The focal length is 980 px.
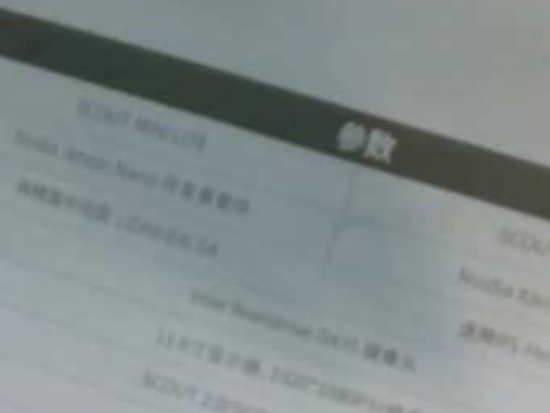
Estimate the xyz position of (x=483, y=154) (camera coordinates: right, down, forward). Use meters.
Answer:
(0.036, -0.009, 0.173)

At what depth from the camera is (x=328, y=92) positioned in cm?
17.8

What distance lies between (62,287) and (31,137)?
0.098 feet

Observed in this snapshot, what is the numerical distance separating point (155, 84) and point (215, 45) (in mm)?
13

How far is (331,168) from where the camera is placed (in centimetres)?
17.7

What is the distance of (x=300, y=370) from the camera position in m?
0.176

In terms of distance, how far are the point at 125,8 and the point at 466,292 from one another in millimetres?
82

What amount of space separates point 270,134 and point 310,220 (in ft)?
0.057

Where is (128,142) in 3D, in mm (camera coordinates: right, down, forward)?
(-28, -12, 184)

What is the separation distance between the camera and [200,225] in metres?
0.180

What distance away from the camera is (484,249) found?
0.566ft

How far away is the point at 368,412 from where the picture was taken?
174 mm

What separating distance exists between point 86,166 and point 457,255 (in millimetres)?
71

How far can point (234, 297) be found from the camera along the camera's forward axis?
0.178m

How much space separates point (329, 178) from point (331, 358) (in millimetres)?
32

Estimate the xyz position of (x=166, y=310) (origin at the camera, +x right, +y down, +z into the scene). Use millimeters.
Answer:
(-20, 19, 181)

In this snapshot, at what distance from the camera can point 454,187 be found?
0.174 metres

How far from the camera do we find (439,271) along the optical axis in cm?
17.3
